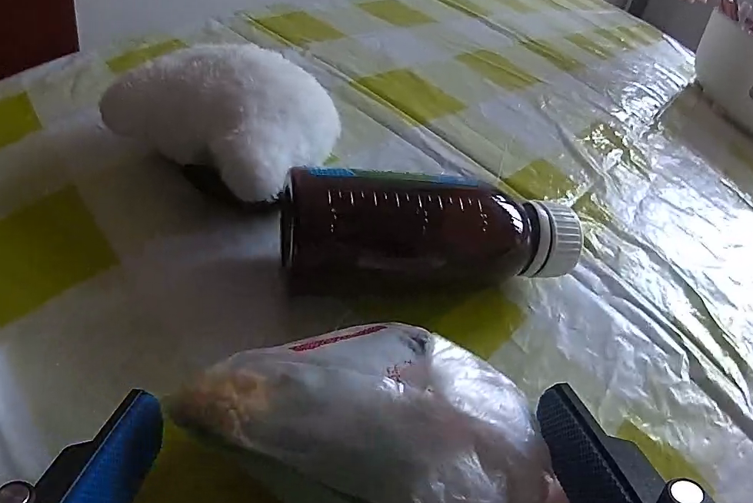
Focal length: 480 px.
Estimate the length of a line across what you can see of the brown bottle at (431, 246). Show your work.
Actual span ≈ 3.6 cm
Edge pixels: (431, 176), (431, 286)
Apparent span = 286 − 176 = 110 px
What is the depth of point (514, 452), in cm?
9.0
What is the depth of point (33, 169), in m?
0.182
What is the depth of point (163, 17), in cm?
46.5
